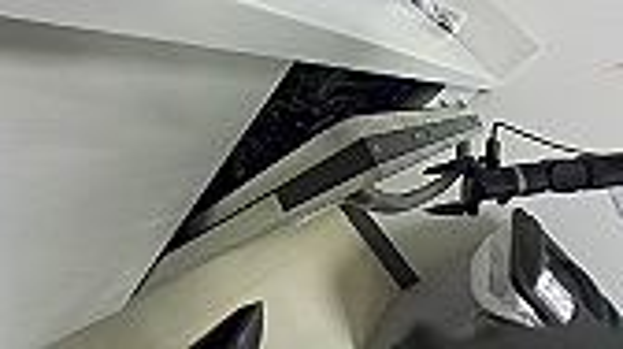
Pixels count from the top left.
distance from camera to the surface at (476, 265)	1011 mm
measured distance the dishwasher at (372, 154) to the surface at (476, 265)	869 mm
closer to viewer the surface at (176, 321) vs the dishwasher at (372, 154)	the dishwasher at (372, 154)
